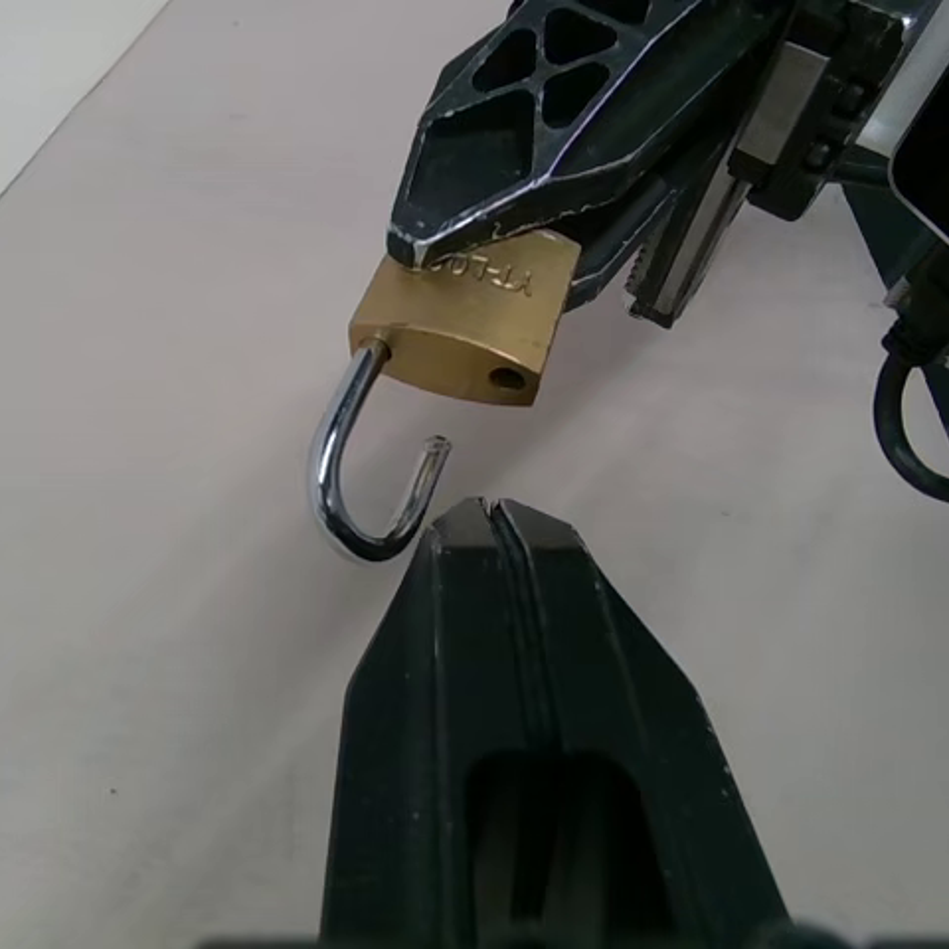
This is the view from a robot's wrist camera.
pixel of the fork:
no fork in this image
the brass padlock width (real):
0.023 m
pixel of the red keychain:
no red keychain visible
